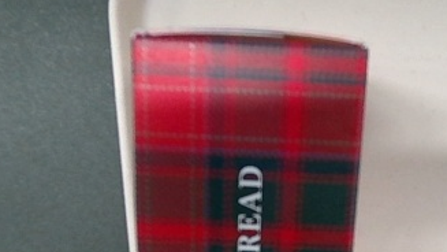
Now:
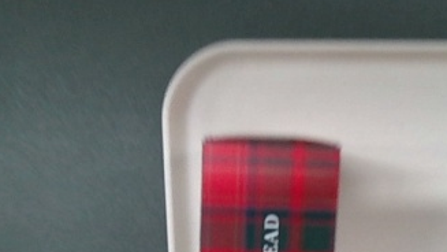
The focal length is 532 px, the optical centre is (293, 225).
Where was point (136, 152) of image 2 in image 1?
[79, 63]
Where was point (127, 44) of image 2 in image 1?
out of view
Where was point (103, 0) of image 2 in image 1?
out of view
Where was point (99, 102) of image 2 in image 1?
out of view
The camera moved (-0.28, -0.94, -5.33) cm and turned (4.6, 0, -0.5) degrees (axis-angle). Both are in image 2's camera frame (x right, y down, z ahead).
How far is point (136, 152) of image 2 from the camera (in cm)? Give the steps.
In image 1: (79, 63)
Lens distortion: small
With the camera's turn undone = (79, 63) rotated by (-4.6, 0, 0.5) degrees = (85, 107)
Disparity in x = 85 - 136 = -51 px
Pixels from centre = 85 - 293 = -208 px
Depth = (focal length × move right - pixels from centre × move ahead) / disparity = (532 × (-0.28) - (-208) × (-5.33)) / (-51) = (-148.96 - 1108.64) / (-51) = -1257.6 / (-51) = 24.7 cm
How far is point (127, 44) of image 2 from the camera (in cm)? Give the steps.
In image 1: out of view, so can't triangulate
Estimated depth ≈ 23.9 cm
